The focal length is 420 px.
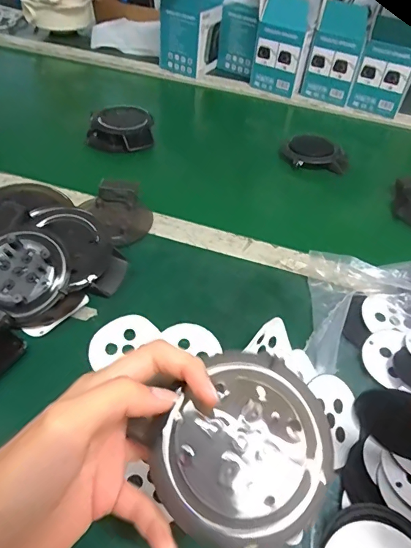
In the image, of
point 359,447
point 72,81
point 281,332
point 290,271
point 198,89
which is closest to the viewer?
point 359,447

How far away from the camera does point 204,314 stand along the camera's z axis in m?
0.415

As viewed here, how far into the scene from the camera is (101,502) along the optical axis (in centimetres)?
21.4

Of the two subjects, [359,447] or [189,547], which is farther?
[359,447]

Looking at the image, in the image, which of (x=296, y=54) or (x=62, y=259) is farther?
(x=296, y=54)

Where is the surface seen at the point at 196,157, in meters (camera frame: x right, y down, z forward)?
(-0.019, -0.260, 0.940)

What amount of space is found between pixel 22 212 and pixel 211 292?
201 millimetres

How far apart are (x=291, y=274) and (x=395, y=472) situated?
20.6 centimetres

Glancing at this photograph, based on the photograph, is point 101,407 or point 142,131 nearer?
point 101,407

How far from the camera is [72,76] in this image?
0.914 metres

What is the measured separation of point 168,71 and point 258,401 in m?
0.745

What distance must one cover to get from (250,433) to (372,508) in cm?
11.4

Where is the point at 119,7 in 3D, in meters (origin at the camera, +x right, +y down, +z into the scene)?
(-0.199, -0.613, 0.961)

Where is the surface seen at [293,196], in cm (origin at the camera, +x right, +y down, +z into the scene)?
(19.6, -17.4, 94.6)

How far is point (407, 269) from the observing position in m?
0.396

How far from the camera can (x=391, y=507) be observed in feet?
0.865

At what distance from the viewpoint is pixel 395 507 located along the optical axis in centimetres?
26.3

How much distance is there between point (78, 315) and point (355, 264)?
0.840ft

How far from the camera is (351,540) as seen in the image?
0.253 meters

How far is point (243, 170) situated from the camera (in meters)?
0.937

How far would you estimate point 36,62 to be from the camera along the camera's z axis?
0.905m

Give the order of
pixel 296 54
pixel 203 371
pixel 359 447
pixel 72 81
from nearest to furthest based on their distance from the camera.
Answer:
pixel 203 371, pixel 359 447, pixel 296 54, pixel 72 81
